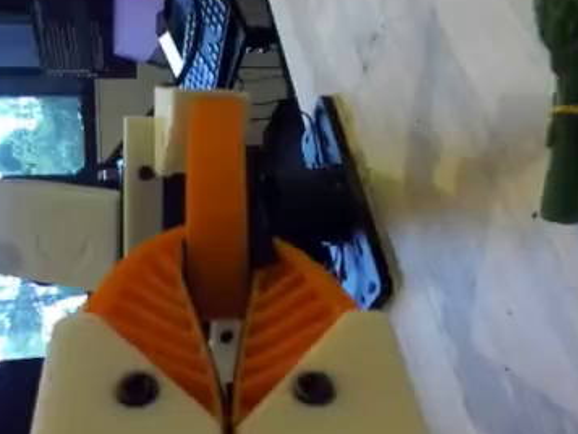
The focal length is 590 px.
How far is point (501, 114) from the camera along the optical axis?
33.0 cm

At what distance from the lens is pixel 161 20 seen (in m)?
1.166

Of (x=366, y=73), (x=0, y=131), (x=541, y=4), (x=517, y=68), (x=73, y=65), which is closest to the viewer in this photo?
(x=541, y=4)

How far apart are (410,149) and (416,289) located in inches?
3.73

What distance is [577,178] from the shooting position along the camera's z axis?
259mm

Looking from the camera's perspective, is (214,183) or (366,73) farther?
(366,73)

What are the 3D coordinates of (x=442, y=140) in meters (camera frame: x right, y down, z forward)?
(0.093, -0.047, 0.381)

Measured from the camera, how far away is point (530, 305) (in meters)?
0.311

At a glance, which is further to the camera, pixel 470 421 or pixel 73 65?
pixel 73 65

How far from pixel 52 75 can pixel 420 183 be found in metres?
1.609

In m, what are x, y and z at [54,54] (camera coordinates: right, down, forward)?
(-0.691, -0.481, 1.688)

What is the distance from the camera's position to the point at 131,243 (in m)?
0.289

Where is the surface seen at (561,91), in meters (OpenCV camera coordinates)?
(0.111, -0.052, 0.262)

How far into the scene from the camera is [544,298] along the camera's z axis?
0.993 ft

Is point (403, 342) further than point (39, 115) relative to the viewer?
No

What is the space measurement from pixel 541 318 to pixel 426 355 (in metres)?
0.114

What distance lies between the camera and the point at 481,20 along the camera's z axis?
0.343 metres

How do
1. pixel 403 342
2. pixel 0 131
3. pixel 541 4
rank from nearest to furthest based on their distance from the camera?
pixel 541 4 → pixel 403 342 → pixel 0 131

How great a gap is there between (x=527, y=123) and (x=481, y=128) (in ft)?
0.115

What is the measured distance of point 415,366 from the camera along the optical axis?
0.418m

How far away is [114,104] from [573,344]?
7.019 feet

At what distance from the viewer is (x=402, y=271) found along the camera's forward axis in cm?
43.4

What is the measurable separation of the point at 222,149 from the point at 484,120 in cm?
22.1
